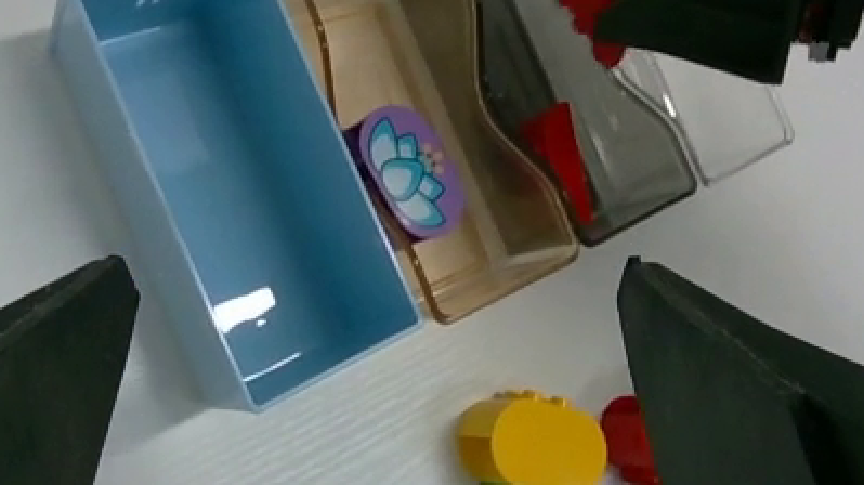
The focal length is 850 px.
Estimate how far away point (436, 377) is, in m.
0.397
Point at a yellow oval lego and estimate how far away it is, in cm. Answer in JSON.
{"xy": [529, 442], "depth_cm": 37.6}
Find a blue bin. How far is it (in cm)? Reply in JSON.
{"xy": [265, 258], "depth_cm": 37.1}
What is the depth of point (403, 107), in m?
0.384
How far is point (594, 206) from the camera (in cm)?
41.7
